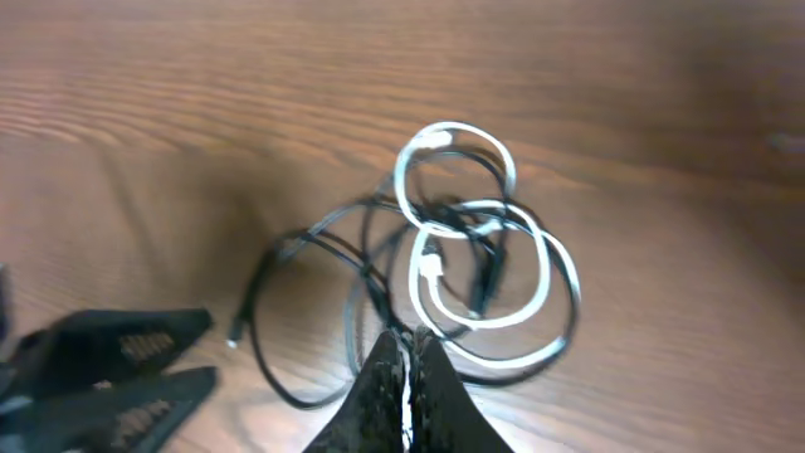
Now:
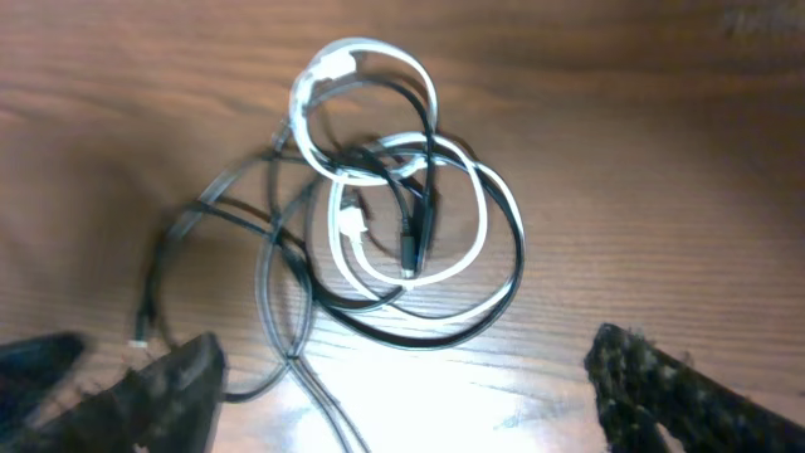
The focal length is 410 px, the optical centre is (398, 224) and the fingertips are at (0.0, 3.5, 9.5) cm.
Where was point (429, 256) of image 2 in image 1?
[493, 304]
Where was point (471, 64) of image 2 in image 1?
[547, 149]
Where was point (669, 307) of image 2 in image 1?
[712, 384]
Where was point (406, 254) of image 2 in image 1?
[474, 299]
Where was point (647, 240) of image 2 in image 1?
[691, 318]
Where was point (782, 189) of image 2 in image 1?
out of view
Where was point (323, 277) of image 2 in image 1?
[399, 310]
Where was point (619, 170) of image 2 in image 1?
[668, 253]
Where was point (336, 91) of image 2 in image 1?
[431, 158]
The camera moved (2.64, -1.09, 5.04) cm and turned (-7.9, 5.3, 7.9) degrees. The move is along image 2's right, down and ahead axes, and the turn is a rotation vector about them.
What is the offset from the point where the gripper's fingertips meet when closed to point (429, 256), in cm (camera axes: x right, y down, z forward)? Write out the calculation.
In image 1: (493, 304)
Lens distortion: small
Without the rotation = (493, 304) rotated by (7.9, -5.3, -7.9) degrees = (459, 235)
Parallax in x = 459 - 429 = 30 px
Pixels from centre = 459 - 398 = 61 px
Depth = (focal length * move right - pixels from centre * move ahead) / parallax = (410 * 2.64 - 61 * 5.04) / 30 = (1082.4 - 307.44) / 30 = 774.96 / 30 = 25.8 cm
Right of the camera = (x - centre x) * depth / focal length = (429 - 398) * 25.8 / 410 = 2.0 cm
Down from the camera = (y - centre y) * depth / focal length = (256 - 224) * 25.8 / 410 = 2.0 cm
From the fingertips = (right, down, depth) - fingertips = (2.0, 2.0, 25.8) - (0.0, 3.5, 9.5) = (2.0, -1.5, 16.3) cm
Between the fingers? no
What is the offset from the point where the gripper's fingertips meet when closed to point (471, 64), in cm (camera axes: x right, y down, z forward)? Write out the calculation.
In image 1: (547, 149)
Lens distortion: small
Without the rotation = (547, 149) rotated by (7.9, -5.3, -7.9) degrees = (495, 74)
Parallax in x = 495 - 471 = 24 px
Pixels from centre = 495 - 398 = 97 px
Depth = (focal length * move right - pixels from centre * move ahead) / parallax = (410 * 2.64 - 97 * 5.04) / 24 = (1082.4 - 488.88) / 24 = 593.52 / 24 = 24.7 cm
Right of the camera = (x - centre x) * depth / focal length = (471 - 398) * 24.7 / 410 = 4.4 cm
Down from the camera = (y - centre y) * depth / focal length = (64 - 224) * 24.7 / 410 = -9.6 cm
From the fingertips = (right, down, depth) - fingertips = (4.4, -9.6, 24.7) - (0.0, 3.5, 9.5) = (4.4, -13.1, 15.2) cm
Between the fingers? no
